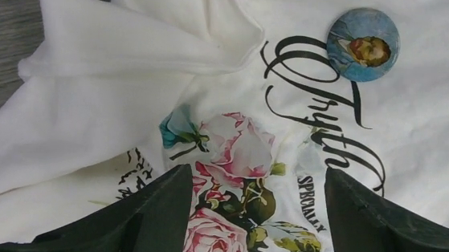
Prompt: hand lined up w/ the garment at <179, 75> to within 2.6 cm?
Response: No.

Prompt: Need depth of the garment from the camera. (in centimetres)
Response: About 20.4 cm.

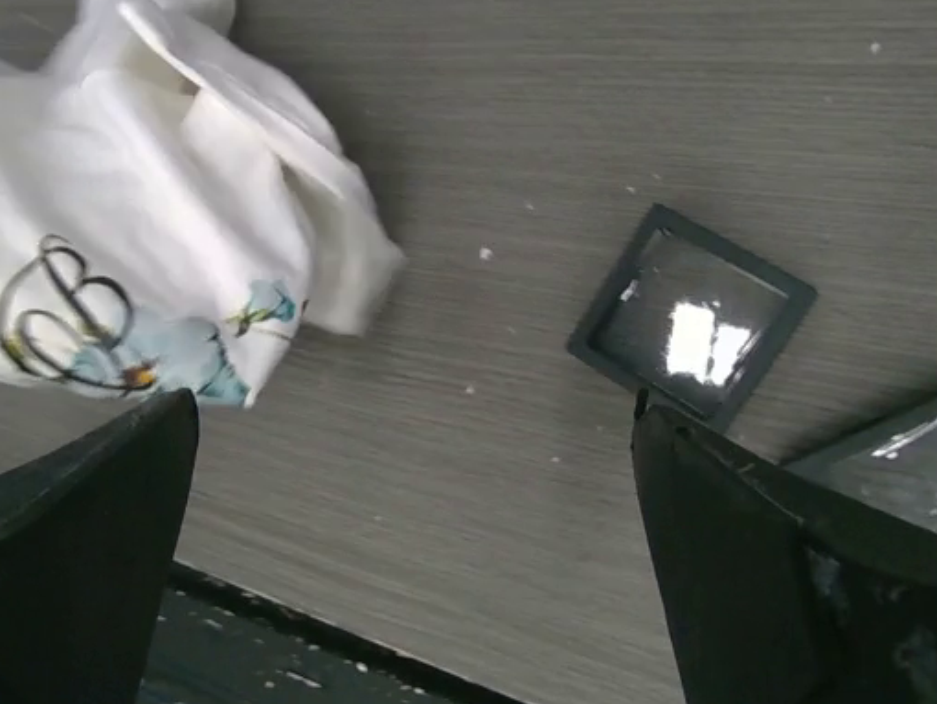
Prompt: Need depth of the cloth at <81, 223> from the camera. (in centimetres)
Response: About 27.9 cm.

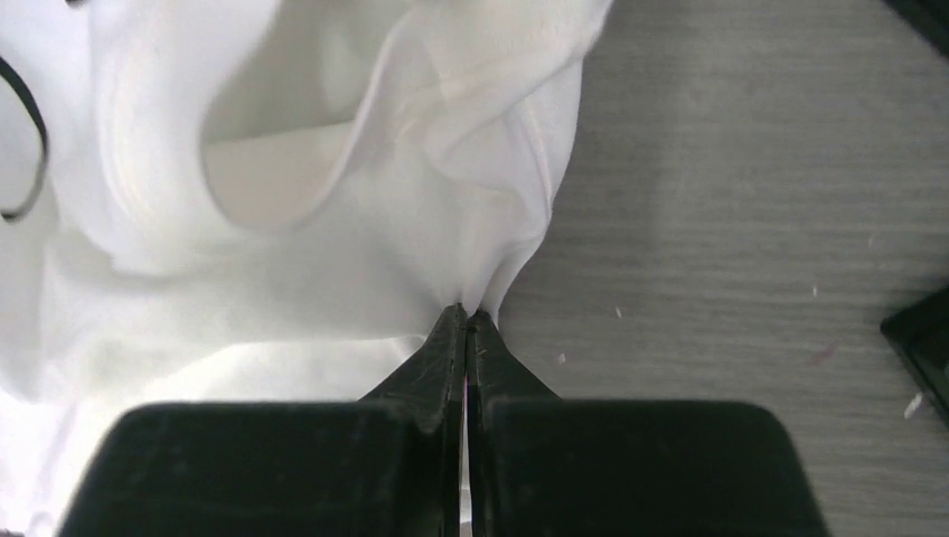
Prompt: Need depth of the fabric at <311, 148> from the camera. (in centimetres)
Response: About 13.8 cm.

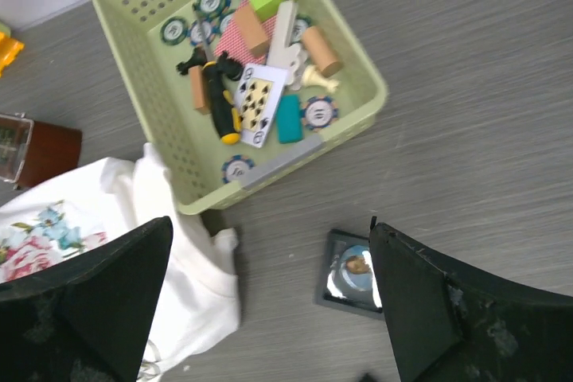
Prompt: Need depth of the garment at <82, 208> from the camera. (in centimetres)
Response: About 40.5 cm.

